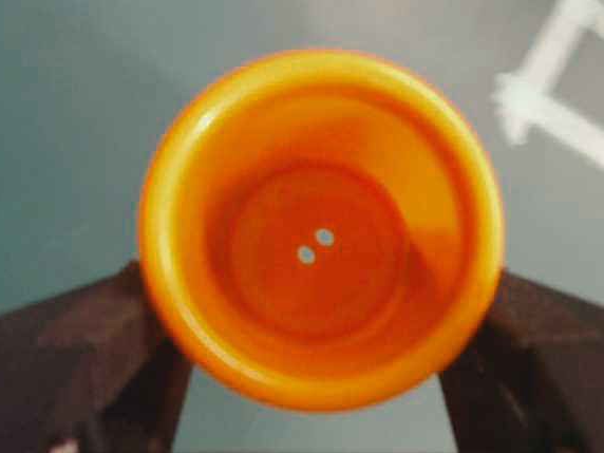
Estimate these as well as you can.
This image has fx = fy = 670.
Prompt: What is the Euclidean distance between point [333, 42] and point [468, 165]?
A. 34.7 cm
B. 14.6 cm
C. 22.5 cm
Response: B

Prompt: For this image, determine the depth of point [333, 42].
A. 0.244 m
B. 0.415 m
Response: A

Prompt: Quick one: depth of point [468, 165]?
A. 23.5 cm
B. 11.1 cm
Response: B

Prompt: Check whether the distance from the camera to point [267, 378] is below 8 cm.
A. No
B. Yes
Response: A

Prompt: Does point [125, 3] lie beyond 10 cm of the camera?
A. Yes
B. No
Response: A

